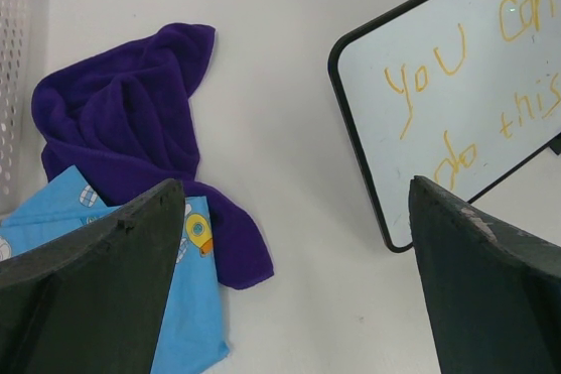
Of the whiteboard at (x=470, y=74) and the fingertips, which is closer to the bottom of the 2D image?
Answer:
the fingertips
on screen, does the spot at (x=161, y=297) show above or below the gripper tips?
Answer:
below
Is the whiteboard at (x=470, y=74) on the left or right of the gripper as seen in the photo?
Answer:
right
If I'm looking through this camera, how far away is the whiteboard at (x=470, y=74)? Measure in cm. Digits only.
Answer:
34.8
